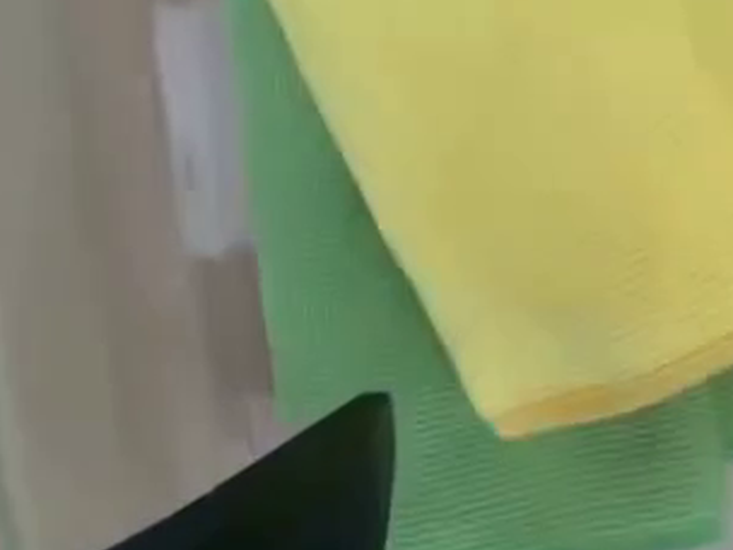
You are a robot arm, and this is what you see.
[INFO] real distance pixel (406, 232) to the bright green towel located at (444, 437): 5 centimeters.
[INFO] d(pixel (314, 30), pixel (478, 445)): 9 centimeters.
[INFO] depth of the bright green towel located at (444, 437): 17 centimeters.
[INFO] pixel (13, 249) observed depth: 20 centimeters.
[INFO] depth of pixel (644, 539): 17 centimeters.
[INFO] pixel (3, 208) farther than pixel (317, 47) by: 5 centimeters.
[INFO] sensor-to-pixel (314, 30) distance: 15 centimeters.
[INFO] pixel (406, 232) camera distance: 15 centimeters.
